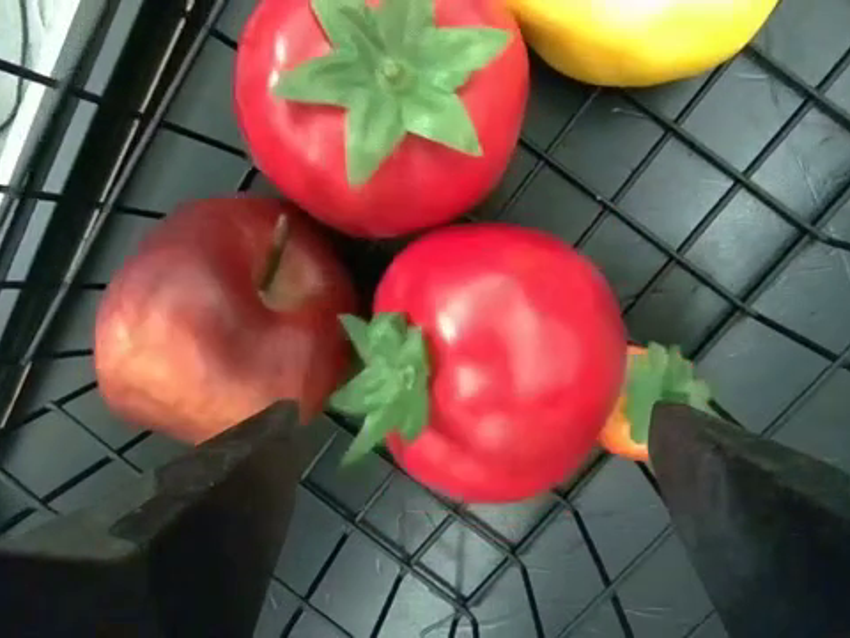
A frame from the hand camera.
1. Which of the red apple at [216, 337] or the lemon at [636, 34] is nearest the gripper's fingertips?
the red apple
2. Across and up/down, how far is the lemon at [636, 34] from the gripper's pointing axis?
right: 3.9 cm / up: 7.3 cm
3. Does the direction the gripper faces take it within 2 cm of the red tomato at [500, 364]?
yes
